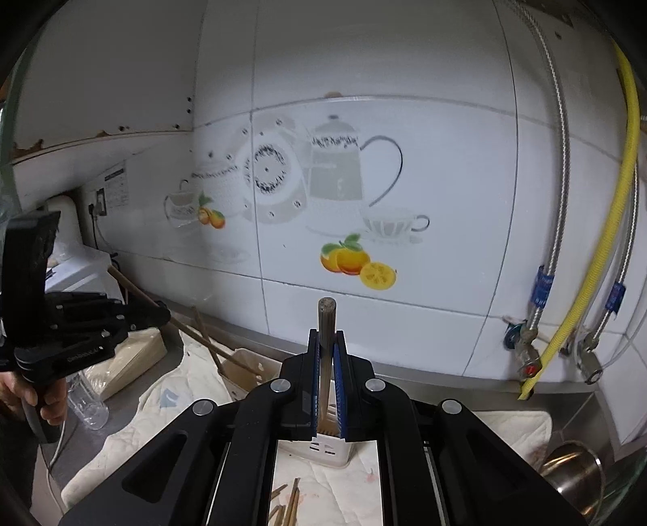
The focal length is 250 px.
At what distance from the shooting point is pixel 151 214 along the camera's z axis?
1.416ft

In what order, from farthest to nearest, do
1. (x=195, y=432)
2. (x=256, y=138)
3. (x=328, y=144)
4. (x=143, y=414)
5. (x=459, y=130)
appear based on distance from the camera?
(x=143, y=414), (x=256, y=138), (x=328, y=144), (x=459, y=130), (x=195, y=432)

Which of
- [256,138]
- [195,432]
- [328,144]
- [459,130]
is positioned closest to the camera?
[195,432]

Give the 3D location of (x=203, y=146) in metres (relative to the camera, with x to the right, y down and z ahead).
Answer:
(-0.188, -0.203, 0.322)

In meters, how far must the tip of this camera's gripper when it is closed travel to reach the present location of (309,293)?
0.228

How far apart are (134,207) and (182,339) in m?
0.334

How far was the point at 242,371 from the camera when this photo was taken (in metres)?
0.336

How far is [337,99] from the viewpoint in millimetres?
236

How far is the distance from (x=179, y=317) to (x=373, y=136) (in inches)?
19.78

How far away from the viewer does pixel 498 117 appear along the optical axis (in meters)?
0.177

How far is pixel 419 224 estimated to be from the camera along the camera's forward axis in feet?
0.863

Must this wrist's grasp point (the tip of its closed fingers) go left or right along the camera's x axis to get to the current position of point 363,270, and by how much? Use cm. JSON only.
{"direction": "right", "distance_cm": 5.0}

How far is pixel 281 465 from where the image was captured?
29.4cm

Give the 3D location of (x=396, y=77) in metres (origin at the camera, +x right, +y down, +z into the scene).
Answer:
(0.081, -0.218, 0.202)

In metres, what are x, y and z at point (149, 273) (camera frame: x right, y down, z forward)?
(-0.442, -0.005, 0.522)

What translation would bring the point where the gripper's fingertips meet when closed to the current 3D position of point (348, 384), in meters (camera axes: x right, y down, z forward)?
(0.008, 0.002, -0.047)

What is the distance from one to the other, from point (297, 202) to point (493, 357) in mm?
352

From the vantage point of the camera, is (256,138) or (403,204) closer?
(403,204)

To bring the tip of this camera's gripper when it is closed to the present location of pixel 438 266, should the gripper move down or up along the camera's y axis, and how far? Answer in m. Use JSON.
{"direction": "up", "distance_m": 0.047}

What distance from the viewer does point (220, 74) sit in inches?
10.33

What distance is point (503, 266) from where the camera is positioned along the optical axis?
0.240m

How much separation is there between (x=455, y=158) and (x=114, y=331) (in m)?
0.349

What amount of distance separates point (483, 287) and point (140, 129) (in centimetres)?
49.7

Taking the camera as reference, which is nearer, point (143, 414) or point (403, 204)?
point (403, 204)

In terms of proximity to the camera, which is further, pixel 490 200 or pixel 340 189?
pixel 340 189

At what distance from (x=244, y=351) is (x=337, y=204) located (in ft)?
0.790

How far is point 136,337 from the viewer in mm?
457
